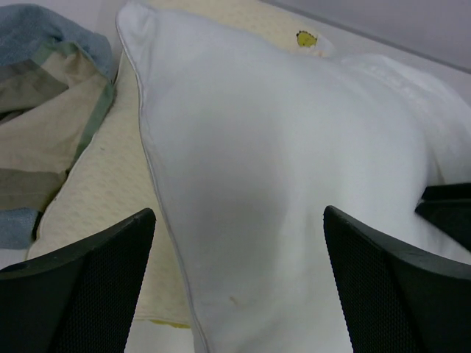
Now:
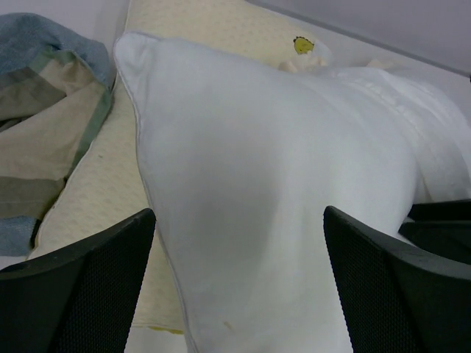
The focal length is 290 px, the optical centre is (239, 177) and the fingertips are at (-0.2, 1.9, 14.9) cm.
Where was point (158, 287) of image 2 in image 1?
[160, 280]
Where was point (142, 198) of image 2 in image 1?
[144, 191]
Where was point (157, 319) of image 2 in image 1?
[159, 312]
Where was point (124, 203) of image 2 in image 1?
[126, 196]
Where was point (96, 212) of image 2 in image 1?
[98, 204]
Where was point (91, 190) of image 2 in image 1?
[93, 182]
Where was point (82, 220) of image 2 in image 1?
[84, 212]
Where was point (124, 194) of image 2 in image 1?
[126, 187]
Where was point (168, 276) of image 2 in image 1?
[170, 269]
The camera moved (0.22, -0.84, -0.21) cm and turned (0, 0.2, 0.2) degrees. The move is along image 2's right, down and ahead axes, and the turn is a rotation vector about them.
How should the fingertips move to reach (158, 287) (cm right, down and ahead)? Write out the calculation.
In image 1: (160, 280)
Lens distortion: small
Without the rotation = (160, 280) rotated by (0, -0.2, -0.2) degrees = (159, 280)
Shift in y = 280 - 287 = -7 px, too small to triangulate
Estimated depth: about 34.1 cm
Right of the camera = (x - centre x) * depth / focal length = (158 - 239) * 34.1 / 290 = -9.5 cm
Down from the camera = (y - centre y) * depth / focal length = (287 - 177) * 34.1 / 290 = 12.9 cm
From the fingertips = (right, down, depth) - fingertips = (-9.5, 12.9, 34.1) - (-0.2, 1.9, 14.9) = (-9.3, 11.0, 19.2) cm
Between the fingers? no
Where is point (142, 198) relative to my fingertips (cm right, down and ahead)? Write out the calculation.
In image 1: (144, 191)
Lens distortion: small
Without the rotation = (144, 191) rotated by (0, -0.2, -0.2) degrees = (143, 191)
Shift in y = 191 - 198 = -7 px, too small to triangulate
Estimated depth: about 35.9 cm
Right of the camera = (x - centre x) * depth / focal length = (142 - 239) * 35.9 / 290 = -12.0 cm
Down from the camera = (y - centre y) * depth / focal length = (198 - 177) * 35.9 / 290 = 2.6 cm
From the fingertips = (right, down, depth) - fingertips = (-12.0, 2.6, 35.9) - (-0.2, 1.9, 14.9) = (-11.8, 0.7, 21.0) cm
Between the fingers? no
